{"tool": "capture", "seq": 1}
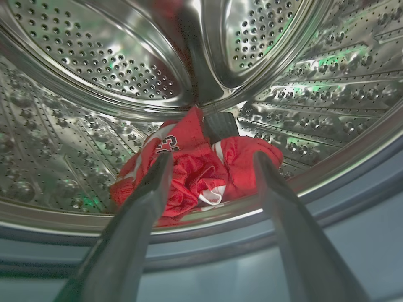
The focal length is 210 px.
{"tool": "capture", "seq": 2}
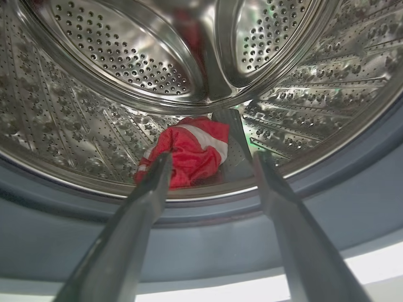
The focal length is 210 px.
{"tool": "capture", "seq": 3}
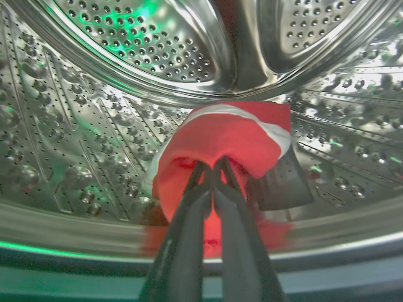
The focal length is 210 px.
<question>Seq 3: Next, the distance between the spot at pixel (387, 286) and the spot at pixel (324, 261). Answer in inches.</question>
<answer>It's about 1.4 inches.</answer>
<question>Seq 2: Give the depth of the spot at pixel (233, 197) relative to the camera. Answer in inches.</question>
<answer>Estimated at 9.8 inches.</answer>
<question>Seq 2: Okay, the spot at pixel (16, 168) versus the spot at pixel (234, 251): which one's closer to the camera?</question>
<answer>The spot at pixel (16, 168) is closest.</answer>
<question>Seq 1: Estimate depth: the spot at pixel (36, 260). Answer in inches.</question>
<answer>It's 5.8 inches away.</answer>
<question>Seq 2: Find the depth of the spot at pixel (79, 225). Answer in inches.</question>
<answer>It's about 7.3 inches away.</answer>
